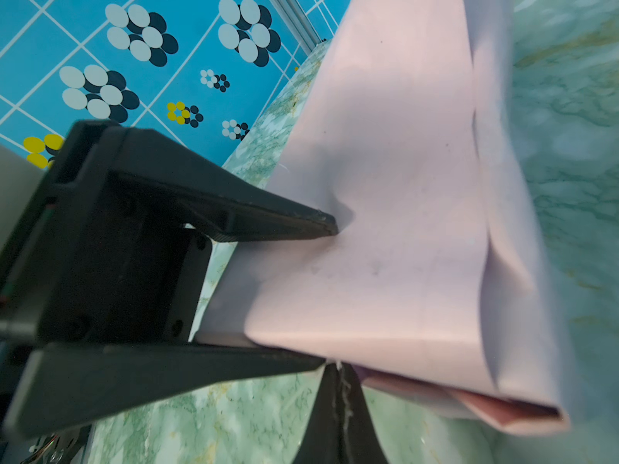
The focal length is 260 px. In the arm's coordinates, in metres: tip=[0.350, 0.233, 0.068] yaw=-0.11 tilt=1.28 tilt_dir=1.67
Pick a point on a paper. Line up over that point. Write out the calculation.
Paper: pixel (355, 297)
Going straight down, the gripper lands at: (334, 372)
Error right in the picture ≈ 0.025 m
Error up in the picture ≈ 0.010 m
Picture right, in the arm's axes = (cos(yaw), sin(yaw)) = (cos(-0.11), sin(-0.11)) = (0.994, -0.110)
Picture up, in the arm's axes = (-sin(yaw), cos(yaw)) = (0.110, 0.994)
Move = error right × picture right + error up × picture up = 0.025 × (0.994, -0.110) + 0.010 × (0.110, 0.994) = (0.026, 0.007) m
Goal = tip + move = (0.350, 0.233) + (0.026, 0.007) = (0.376, 0.240) m
Length of the move = √(0.026² + 0.007²) = 0.027 m
Already lined up (within 0.02 m)? 0.027 ≥ 0.02, so no
